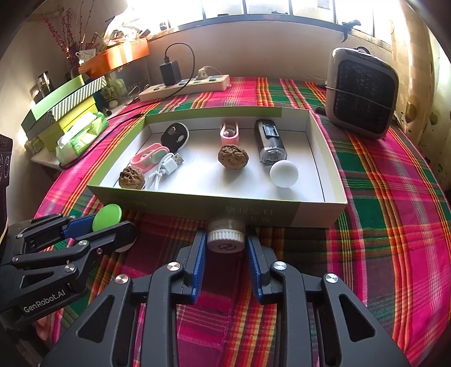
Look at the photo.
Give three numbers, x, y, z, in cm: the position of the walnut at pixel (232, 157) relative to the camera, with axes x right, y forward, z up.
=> (0.8, 16.1, 3.0)
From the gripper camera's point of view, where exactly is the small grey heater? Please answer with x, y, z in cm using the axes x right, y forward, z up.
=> (18.8, 16.4, 12.9)
